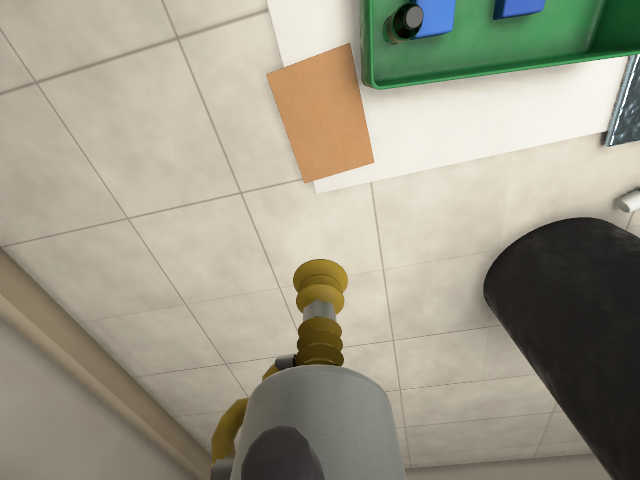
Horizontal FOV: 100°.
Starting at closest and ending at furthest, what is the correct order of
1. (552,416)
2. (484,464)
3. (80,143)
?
(80,143) → (552,416) → (484,464)

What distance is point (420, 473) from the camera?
4.612 ft

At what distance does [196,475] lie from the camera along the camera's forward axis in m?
1.309

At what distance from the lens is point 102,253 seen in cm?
72.7

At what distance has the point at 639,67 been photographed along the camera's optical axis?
18.87 inches

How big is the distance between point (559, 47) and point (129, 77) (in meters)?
0.780

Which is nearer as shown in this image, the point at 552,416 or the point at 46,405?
the point at 46,405

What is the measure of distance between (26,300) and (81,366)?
263 mm

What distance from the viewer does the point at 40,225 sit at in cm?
68.4

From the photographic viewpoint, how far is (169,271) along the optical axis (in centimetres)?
75.7

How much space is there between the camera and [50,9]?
46.2 cm

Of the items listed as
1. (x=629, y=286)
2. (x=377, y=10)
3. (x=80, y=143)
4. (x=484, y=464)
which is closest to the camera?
(x=377, y=10)

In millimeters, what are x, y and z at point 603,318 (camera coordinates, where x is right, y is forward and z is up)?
(497, 475, -138)

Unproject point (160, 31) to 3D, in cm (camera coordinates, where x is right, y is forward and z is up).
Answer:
(-28.1, 47.7, 36.7)

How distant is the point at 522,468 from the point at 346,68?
1916 mm

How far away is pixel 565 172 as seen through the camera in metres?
0.601

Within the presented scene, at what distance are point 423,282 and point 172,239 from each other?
2.264 feet

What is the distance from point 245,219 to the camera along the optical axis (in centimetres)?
67.0

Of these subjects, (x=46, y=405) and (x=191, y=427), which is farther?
(x=191, y=427)

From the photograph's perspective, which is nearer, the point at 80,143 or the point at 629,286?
the point at 629,286

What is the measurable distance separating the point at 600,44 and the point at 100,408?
1628 millimetres

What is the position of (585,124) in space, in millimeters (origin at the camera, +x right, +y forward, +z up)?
(531, 542, 231)

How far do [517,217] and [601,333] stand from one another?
0.289 m
